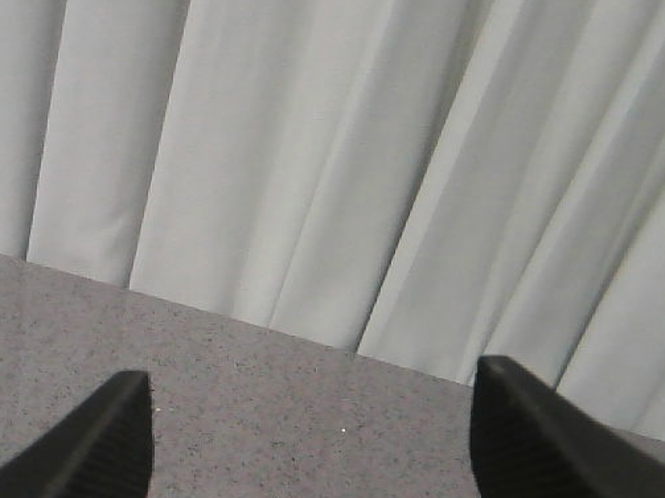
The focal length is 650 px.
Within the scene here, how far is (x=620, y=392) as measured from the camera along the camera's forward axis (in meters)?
0.76

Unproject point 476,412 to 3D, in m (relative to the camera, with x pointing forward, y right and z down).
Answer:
(0.118, 0.025, 0.029)

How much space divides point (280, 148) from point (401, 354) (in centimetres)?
27.6

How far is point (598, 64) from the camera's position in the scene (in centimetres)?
64.9

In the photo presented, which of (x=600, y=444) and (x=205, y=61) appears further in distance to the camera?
(x=205, y=61)

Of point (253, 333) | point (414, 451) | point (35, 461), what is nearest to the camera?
point (35, 461)

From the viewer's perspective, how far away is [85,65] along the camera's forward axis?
65.4cm

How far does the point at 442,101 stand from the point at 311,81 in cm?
13.4

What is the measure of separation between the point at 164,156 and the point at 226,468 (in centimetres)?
32.8

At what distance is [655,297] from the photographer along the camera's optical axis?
714 mm

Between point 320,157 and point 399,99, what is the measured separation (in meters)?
0.10

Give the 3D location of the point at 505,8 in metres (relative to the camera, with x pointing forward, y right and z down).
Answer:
(0.610, 0.159, -0.222)

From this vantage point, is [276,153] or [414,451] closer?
[414,451]

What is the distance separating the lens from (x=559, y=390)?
2.541 ft

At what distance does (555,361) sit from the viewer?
766mm

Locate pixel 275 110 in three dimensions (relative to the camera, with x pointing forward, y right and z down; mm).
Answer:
(681, -60, -145)

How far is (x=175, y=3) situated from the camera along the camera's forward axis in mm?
635

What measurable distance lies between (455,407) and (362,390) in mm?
107

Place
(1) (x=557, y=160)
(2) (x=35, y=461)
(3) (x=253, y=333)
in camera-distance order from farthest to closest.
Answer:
(3) (x=253, y=333) → (1) (x=557, y=160) → (2) (x=35, y=461)

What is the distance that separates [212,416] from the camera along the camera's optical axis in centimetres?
59.8

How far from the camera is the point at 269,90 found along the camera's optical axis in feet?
2.20

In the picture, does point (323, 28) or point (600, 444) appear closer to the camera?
point (600, 444)

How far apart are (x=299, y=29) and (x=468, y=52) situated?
16.8 cm
